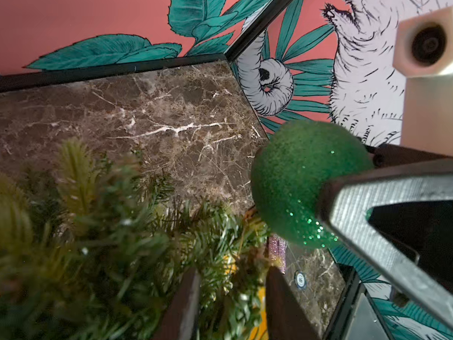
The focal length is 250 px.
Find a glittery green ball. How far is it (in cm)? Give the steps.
Location: (313, 151)
Endpoints: (279, 234), (332, 123)
Size in the image = √((332 - 279)² + (234 - 123)²) = 123 px
True size ≈ 5.1 cm
Distance = focal length · true size / size in the image = 250 · 5.1 / 123 = 10.4 cm
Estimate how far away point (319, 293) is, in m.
0.629
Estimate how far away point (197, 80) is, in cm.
65.8
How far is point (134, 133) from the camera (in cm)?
49.4
